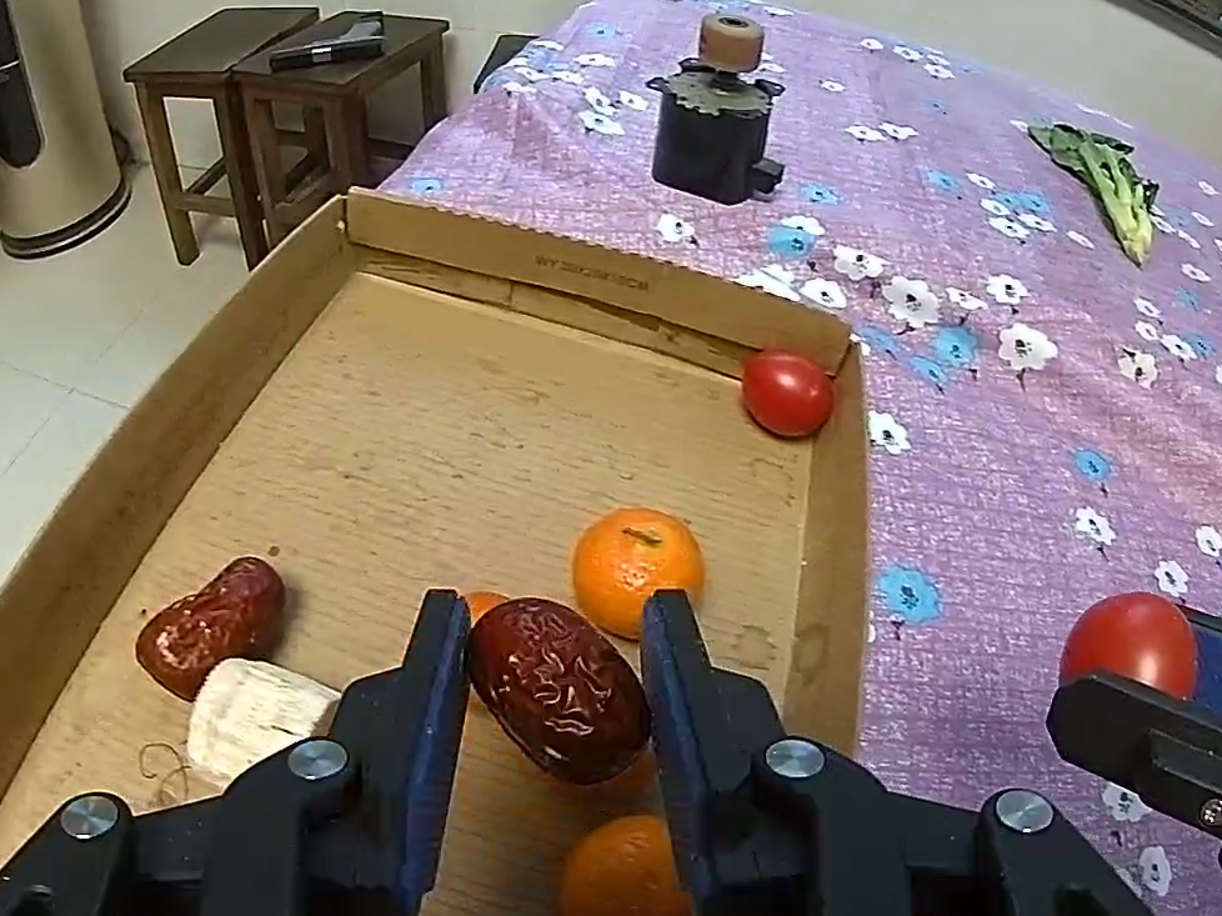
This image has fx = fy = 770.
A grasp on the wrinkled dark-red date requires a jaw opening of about 2.1cm.
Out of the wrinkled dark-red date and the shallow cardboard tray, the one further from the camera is the shallow cardboard tray.
